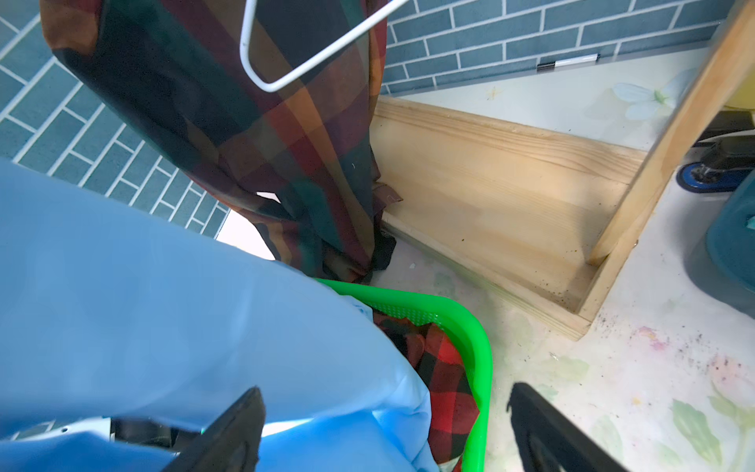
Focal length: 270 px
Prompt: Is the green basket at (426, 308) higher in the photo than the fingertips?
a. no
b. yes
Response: b

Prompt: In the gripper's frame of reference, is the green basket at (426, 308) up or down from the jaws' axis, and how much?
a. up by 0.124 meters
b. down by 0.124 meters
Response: b

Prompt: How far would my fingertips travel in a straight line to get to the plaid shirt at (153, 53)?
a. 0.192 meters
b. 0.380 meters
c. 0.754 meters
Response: b

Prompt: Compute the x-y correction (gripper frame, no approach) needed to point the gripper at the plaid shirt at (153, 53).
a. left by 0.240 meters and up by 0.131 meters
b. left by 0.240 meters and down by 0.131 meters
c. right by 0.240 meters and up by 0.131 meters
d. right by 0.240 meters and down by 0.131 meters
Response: a

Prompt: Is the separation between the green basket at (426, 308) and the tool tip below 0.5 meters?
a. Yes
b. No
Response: a

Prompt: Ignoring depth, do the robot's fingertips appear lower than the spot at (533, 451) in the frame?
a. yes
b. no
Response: b

